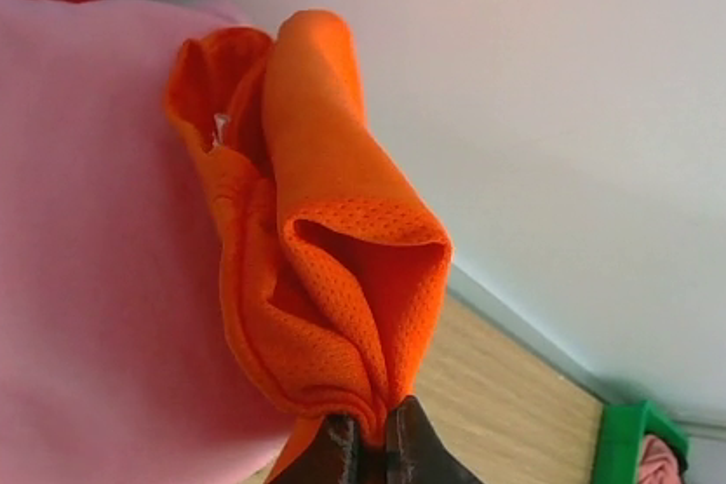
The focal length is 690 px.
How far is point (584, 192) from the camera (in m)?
0.46
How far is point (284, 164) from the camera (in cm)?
15.0
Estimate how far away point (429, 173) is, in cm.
48.6
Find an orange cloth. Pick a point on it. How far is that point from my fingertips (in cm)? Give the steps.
Where the fingertips would meet: at (377, 390), depth ≈ 14.9 cm
Orange cloth: at (335, 255), depth ≈ 14.3 cm
Forward = object depth - fingertip depth = 14.3 - 14.9 = -0.6 cm
Right of the fingertips ≈ -0.9 cm
Down from the fingertips ≈ -2.9 cm
Total distance = √(forward² + right² + down²) = √((-0.6)² + (-0.9)² + (-2.9)²) = 3.1 cm
